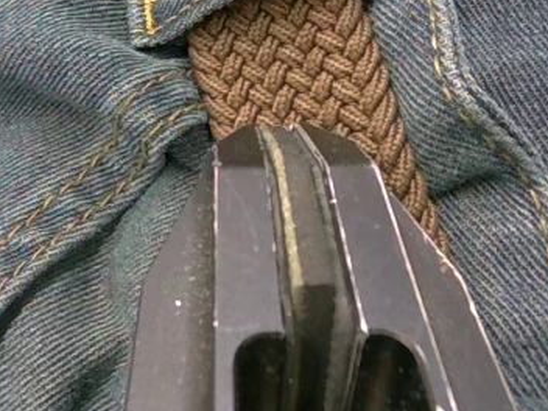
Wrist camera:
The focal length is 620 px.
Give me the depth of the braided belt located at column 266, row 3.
9.3 centimetres
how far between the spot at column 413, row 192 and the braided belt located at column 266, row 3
3.6 centimetres
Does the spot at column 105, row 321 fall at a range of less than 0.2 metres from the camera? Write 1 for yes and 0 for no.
1
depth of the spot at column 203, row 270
6.2 centimetres
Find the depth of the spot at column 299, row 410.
6.8 centimetres
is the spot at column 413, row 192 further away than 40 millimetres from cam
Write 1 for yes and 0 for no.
1
